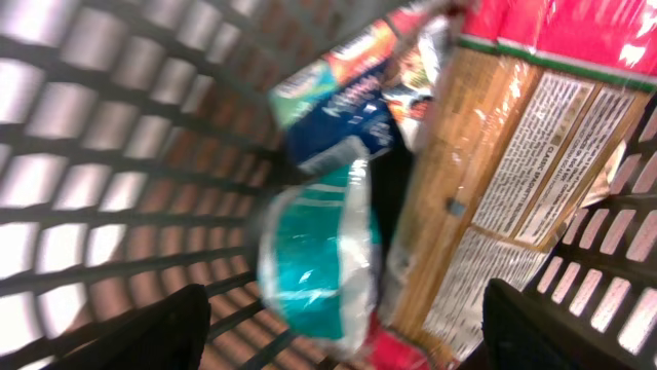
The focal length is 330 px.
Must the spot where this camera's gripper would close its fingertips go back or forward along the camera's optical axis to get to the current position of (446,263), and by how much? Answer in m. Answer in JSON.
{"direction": "forward", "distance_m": 0.074}

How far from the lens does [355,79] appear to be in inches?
8.91

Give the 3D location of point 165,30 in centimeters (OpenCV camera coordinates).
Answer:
(-9.1, -8.5, 18.2)

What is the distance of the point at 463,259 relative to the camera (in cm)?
16.7

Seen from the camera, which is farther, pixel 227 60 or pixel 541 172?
pixel 227 60

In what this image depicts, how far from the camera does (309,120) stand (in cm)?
23.8

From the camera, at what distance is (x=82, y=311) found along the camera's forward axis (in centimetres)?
16.7

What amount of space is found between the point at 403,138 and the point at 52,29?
0.184m

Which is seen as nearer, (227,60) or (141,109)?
(141,109)

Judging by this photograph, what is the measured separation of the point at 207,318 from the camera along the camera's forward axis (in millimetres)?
96

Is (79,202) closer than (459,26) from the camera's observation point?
No

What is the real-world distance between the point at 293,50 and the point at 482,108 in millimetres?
171

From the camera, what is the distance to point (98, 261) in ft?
0.601

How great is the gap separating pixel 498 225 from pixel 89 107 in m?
0.206

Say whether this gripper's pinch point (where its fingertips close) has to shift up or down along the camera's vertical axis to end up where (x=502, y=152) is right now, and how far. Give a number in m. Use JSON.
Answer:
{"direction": "up", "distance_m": 0.048}

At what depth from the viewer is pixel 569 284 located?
0.174 meters

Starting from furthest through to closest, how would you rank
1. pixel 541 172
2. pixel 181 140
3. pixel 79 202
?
1. pixel 181 140
2. pixel 79 202
3. pixel 541 172

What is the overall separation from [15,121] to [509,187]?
0.215 metres

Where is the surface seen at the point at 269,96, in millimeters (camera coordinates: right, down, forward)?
(-49, -70, 263)

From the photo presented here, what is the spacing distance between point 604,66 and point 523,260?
3.56 inches

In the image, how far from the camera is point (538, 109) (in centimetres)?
13.4

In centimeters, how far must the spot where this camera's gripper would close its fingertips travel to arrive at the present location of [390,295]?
10.7

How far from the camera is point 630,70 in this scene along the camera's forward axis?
0.402ft

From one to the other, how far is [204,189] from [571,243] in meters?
0.238

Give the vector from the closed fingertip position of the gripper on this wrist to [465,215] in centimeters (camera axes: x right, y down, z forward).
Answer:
(6.5, -2.0, 6.3)

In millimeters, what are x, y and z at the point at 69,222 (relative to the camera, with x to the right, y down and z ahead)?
(-133, 19, 167)

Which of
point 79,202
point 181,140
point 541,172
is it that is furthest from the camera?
point 181,140
